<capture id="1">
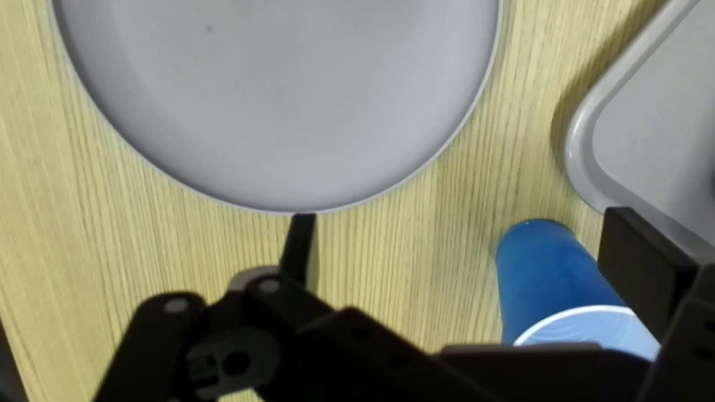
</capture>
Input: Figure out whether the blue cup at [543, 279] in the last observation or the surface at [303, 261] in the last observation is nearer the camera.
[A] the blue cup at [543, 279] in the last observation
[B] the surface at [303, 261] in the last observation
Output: [B]
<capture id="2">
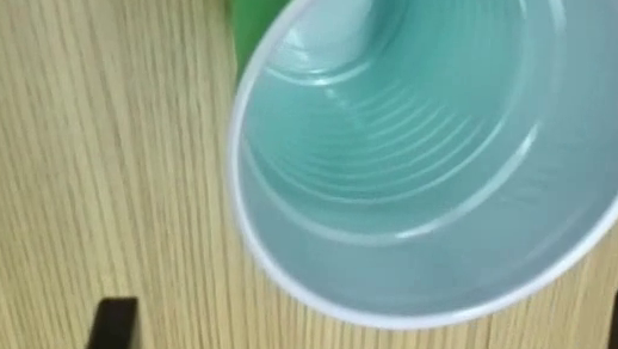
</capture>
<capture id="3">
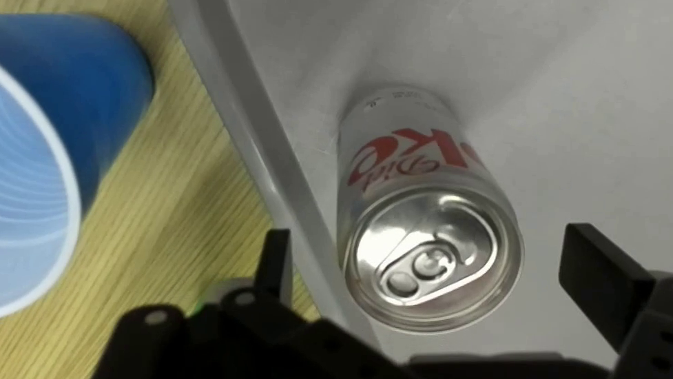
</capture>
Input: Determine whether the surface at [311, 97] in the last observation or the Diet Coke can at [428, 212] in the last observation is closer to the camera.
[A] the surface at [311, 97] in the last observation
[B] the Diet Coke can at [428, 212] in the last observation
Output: [B]
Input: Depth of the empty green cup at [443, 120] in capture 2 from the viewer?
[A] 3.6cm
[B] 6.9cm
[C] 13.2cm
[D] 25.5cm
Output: [D]
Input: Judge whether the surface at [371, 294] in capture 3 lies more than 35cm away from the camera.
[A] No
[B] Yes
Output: [A]
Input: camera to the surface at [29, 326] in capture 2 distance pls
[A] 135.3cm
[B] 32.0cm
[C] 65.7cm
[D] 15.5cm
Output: [B]
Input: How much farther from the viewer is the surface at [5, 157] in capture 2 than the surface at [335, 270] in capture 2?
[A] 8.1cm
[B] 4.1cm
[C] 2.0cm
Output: [A]
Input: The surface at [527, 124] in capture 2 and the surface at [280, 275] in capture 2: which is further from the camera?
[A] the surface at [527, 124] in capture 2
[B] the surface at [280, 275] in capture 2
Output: [A]
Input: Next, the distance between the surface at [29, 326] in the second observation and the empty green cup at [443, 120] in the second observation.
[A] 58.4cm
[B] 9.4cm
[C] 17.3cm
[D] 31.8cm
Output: [C]
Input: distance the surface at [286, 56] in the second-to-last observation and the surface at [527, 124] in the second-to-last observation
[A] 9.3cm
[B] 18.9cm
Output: [A]
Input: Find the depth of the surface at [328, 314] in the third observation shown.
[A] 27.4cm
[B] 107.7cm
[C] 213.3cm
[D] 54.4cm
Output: [A]
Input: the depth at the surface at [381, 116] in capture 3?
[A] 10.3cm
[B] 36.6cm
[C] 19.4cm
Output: [C]
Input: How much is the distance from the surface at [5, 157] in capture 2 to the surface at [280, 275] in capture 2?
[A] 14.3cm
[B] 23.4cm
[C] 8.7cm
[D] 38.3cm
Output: [A]
